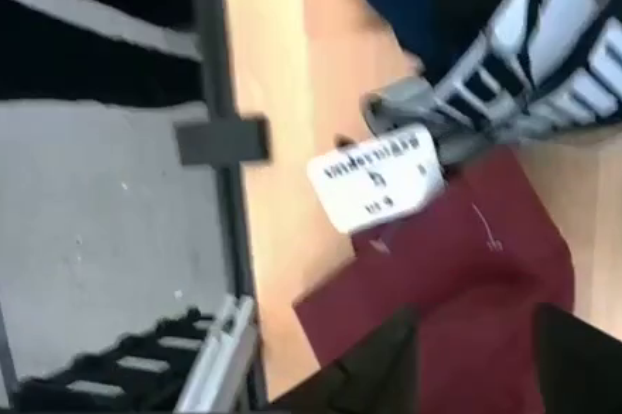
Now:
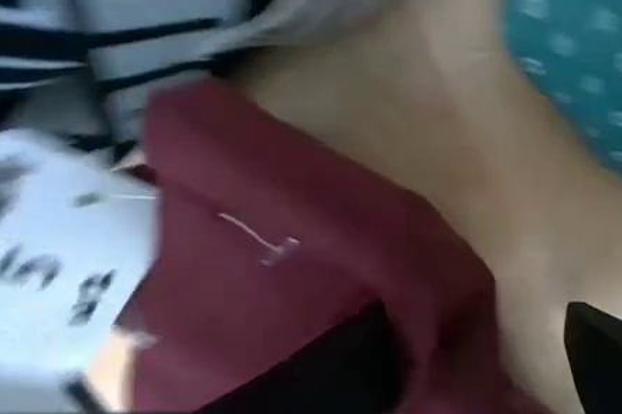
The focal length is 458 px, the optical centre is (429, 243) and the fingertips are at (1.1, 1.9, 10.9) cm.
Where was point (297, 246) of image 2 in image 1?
[502, 247]
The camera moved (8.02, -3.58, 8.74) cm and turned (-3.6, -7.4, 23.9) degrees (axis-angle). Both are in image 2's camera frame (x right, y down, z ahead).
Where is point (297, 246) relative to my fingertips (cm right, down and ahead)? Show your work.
Same point in image 1: (502, 247)
Lens distortion: small
With the camera's turn undone = (502, 247) rotated by (3.6, 7.4, -23.9) degrees = (552, 175)
Parallax in x = 552 - 297 = 255 px
Pixels from centre = 552 - 429 = 123 px
Depth = (focal length × move right - pixels from centre × move ahead) / parallax = (458 × 8.02 - 123 × 8.74) / 255 = (3673.16 - 1075.02) / 255 = 2598.14 / 255 = 10.2 cm
Right of the camera = (x - centre x) × depth / focal length = (297 - 429) × 10.2 / 458 = -2.9 cm
Down from the camera = (y - centre y) × depth / focal length = (246 - 243) × 10.2 / 458 = 0.1 cm
Offset = (right, down, depth) - fingertips = (-2.9, 0.1, 10.2) - (1.1, 1.9, 10.9) = (-4.0, -1.8, -0.7) cm
If I closed now, would that point be between the fingertips? no
